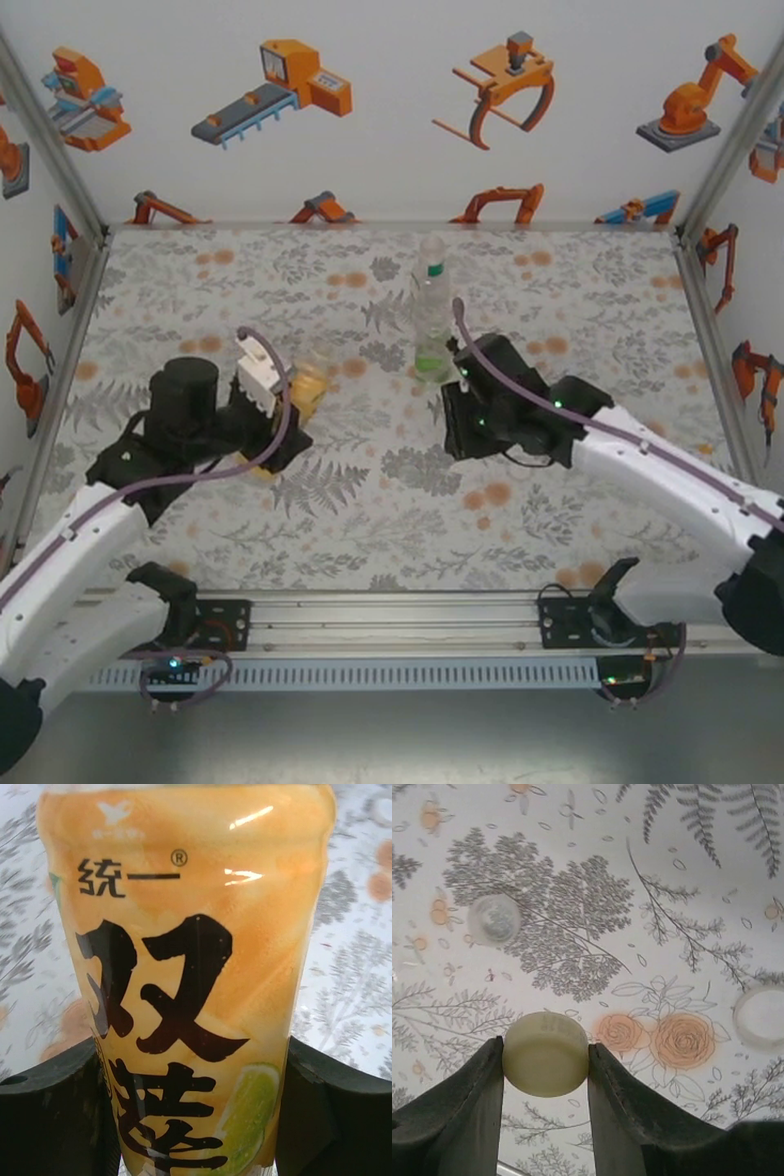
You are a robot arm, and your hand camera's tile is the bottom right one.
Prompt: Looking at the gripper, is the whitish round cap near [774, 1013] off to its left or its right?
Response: Right for the whitish round cap near [774, 1013].

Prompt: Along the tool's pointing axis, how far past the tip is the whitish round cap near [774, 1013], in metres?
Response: 0.073 metres more.

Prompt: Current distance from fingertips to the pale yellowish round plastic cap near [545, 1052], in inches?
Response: The gap is 0.6 inches.

